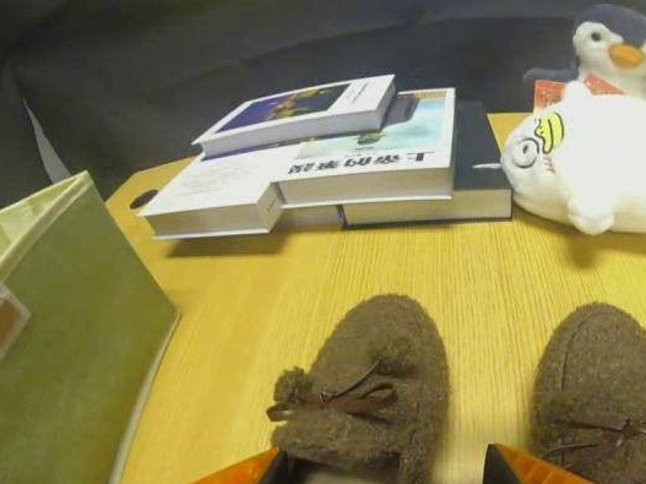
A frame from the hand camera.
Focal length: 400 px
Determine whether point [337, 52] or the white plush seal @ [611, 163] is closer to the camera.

white plush seal @ [611, 163]

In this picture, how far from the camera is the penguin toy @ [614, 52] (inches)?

11.1

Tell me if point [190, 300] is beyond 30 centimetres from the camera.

Yes

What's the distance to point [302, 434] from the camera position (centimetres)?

14.1

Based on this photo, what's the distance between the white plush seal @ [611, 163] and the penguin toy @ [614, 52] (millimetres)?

174

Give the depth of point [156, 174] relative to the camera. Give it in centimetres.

75.2

